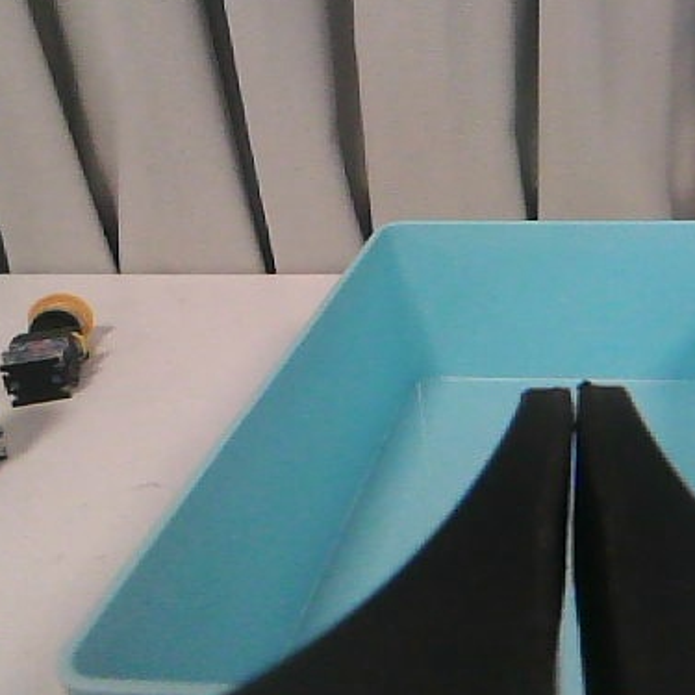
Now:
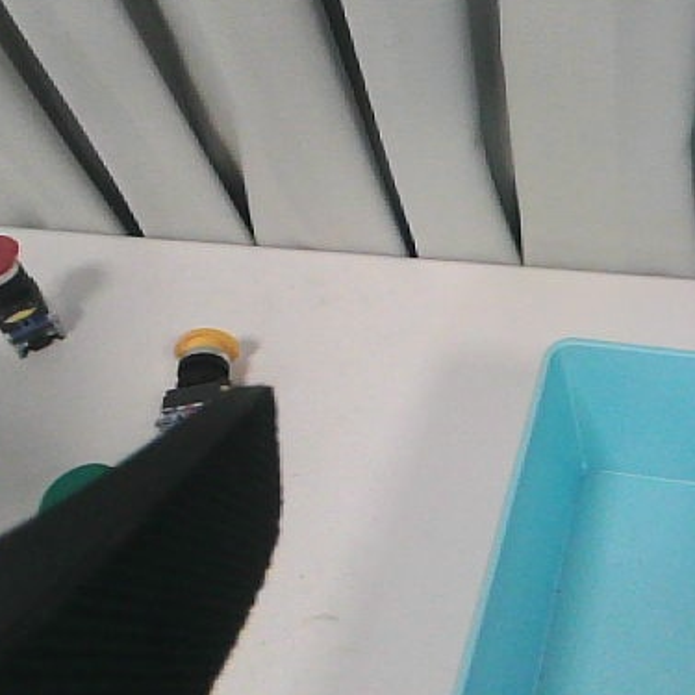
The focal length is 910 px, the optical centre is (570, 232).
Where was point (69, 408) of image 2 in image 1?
out of view
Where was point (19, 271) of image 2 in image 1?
out of view
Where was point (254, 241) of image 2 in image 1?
[118, 269]
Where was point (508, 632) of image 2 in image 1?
[326, 402]
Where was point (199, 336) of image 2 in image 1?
[54, 300]
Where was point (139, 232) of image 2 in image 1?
[6, 269]
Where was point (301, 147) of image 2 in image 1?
[174, 149]
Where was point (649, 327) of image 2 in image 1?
hidden
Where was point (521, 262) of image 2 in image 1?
hidden
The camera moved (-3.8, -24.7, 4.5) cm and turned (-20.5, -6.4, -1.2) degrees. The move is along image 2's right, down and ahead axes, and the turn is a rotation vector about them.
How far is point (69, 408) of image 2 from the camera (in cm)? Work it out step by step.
Same point in image 1: out of view, so can't triangulate
Depth by eye ≈ 57.6 cm
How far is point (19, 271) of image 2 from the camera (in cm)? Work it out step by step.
Same point in image 1: out of view, so can't triangulate
Depth by eye ≈ 58.8 cm
